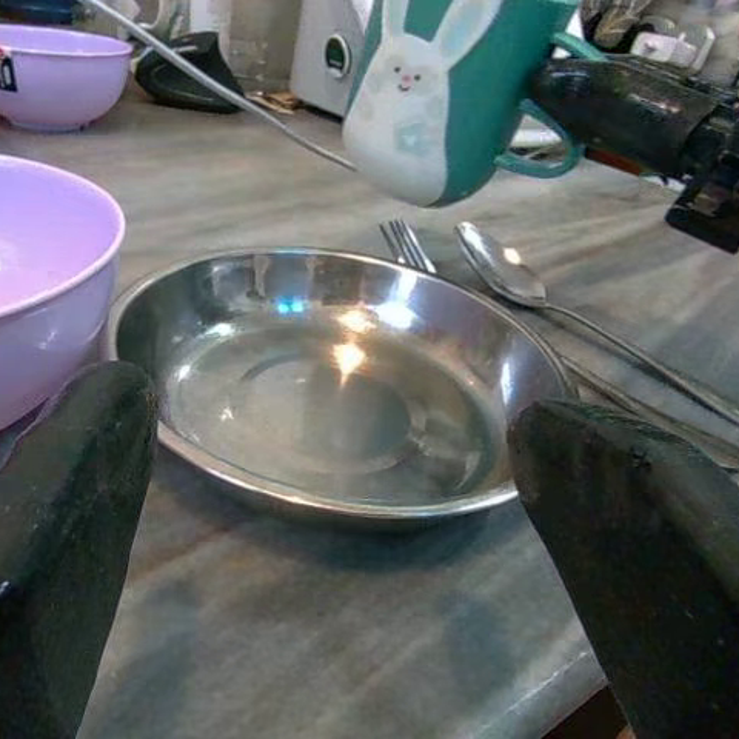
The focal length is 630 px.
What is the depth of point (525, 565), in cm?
18.9
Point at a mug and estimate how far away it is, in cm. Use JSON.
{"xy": [439, 100], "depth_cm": 23.8}
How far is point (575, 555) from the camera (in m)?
0.083
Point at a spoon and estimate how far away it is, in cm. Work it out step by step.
Location: (501, 268)
Opposite edges: (459, 240), (737, 425)
Size in pixels = sqrt((737 - 459)**2 + (425 - 240)**2) = 334 px
Actual size ~ 16.4 cm
Depth = focal length * actual size / size in pixels = 630 * 16.4 / 334 = 30.9 cm
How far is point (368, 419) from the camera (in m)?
0.233
